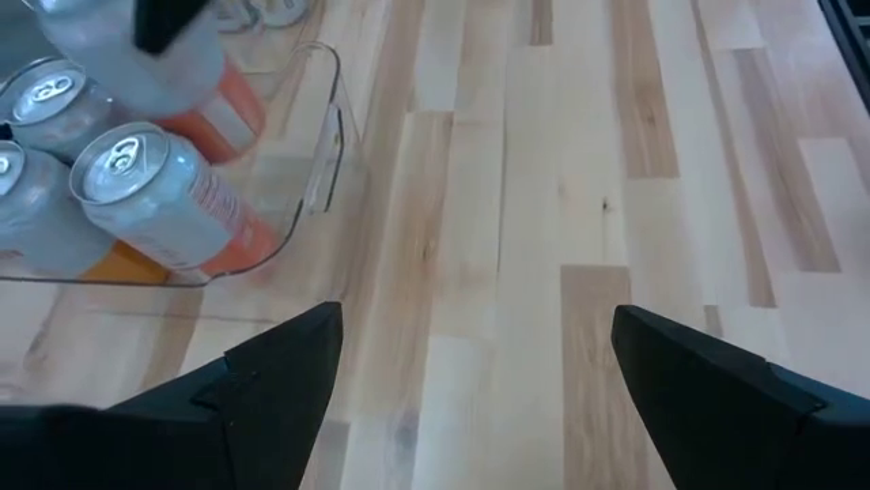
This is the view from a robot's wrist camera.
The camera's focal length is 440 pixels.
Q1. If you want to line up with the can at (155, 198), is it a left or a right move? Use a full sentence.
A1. With respect to the fingers, the can at (155, 198) is located on the left.

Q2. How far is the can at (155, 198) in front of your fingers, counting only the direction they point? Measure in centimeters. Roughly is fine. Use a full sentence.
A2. The fingertips would draw level with the can at (155, 198) after a forward move of 13 cm.

